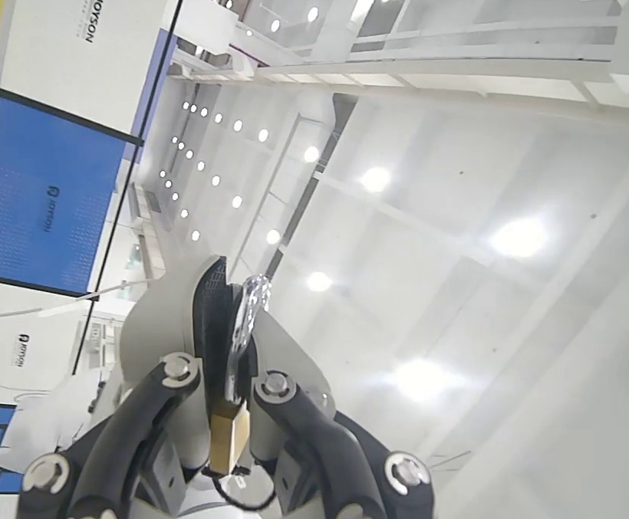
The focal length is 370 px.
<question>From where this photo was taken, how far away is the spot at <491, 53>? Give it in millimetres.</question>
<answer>Somewhere near 4167 mm.</answer>
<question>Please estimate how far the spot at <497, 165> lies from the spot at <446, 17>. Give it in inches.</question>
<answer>They're about 76.1 in apart.</answer>
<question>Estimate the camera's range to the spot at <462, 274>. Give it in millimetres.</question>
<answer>That's 4212 mm.</answer>
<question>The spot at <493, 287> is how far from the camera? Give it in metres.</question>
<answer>I'd estimate 3.984 m.</answer>
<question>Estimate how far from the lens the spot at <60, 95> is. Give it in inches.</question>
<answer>I'd estimate 91.3 in.</answer>
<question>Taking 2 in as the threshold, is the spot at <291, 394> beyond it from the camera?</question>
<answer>yes</answer>
